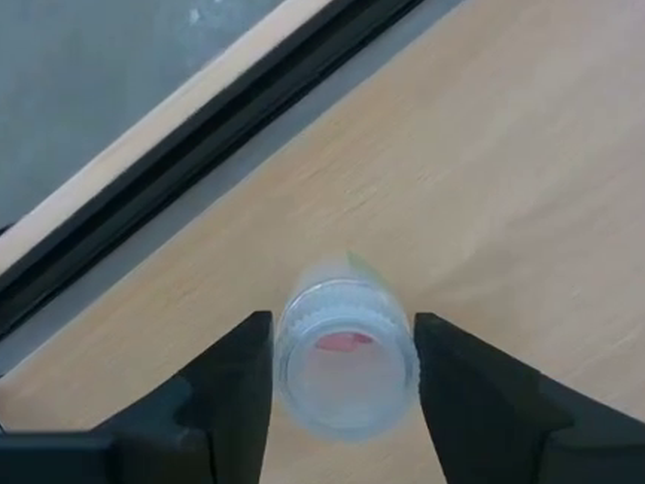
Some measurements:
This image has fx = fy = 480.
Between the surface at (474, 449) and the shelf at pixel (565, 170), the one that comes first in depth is the surface at (474, 449).
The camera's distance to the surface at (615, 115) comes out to 7.5in.
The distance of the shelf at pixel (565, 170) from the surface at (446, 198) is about 1.8in.
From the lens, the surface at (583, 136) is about 7.5in away.
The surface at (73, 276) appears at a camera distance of 8.3in.
